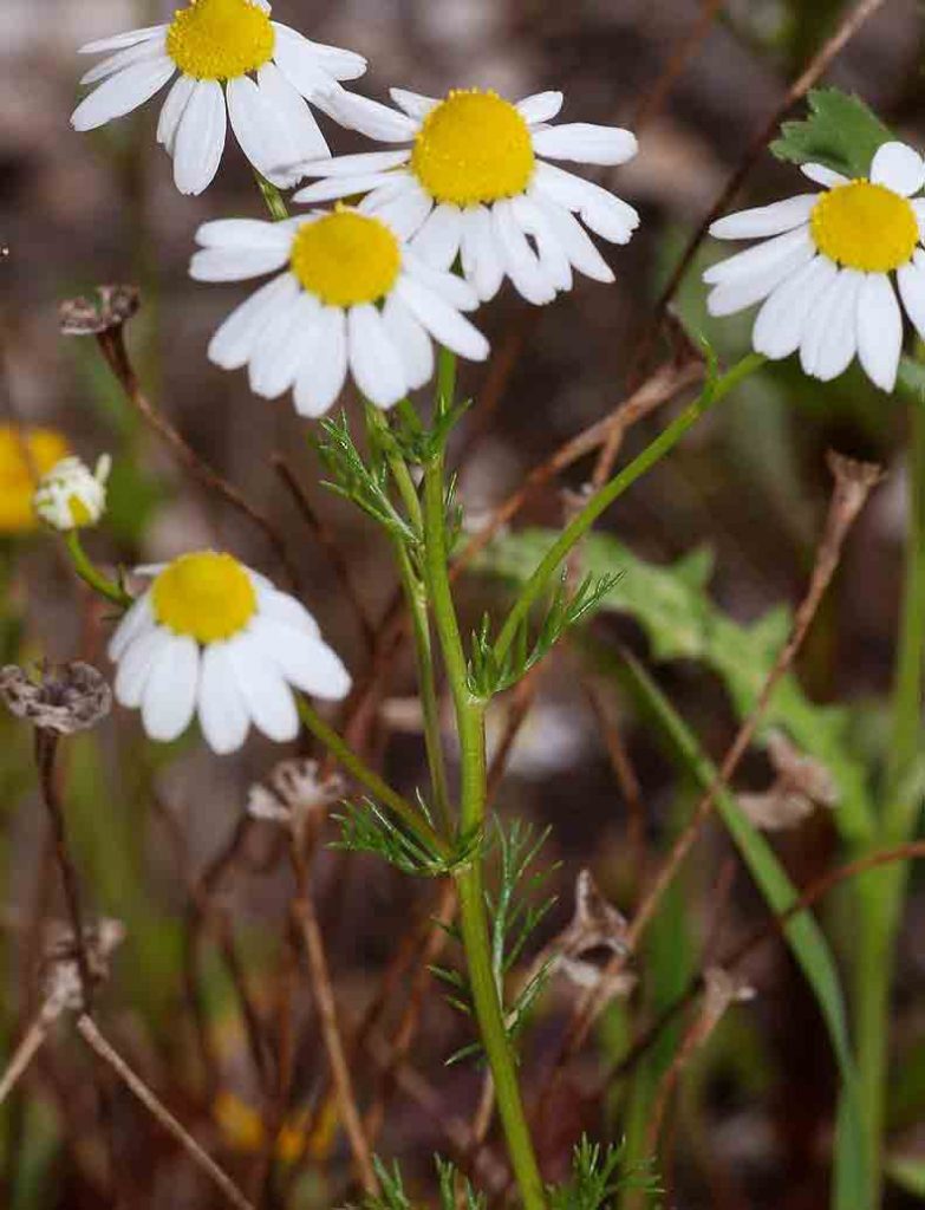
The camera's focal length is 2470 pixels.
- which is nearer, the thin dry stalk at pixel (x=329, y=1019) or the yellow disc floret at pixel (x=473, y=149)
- the yellow disc floret
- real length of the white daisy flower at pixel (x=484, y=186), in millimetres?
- approx. 20 millimetres
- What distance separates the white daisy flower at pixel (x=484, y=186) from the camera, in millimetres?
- approx. 147 millimetres
